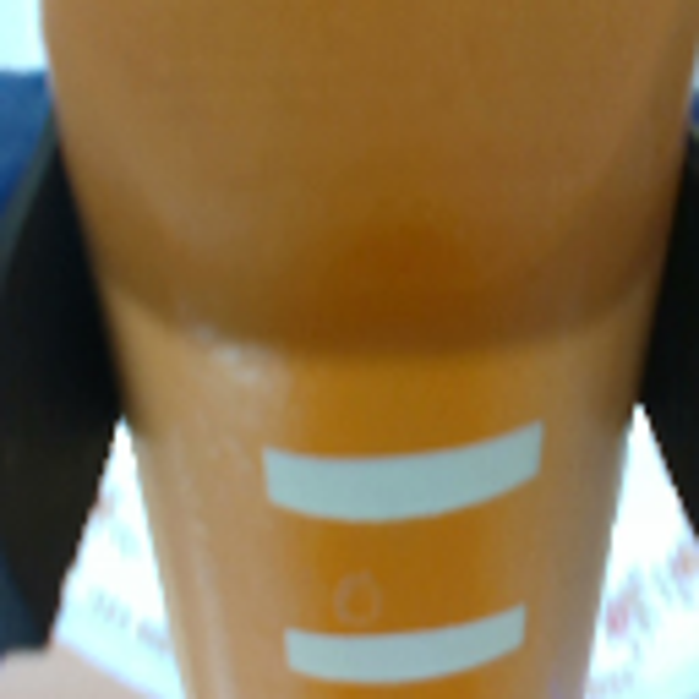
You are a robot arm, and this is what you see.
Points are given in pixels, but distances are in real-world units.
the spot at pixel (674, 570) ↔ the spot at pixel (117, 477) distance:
14.5 centimeters.
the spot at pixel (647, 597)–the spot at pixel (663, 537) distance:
1.4 centimeters.
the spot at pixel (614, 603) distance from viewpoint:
17.9 centimeters.
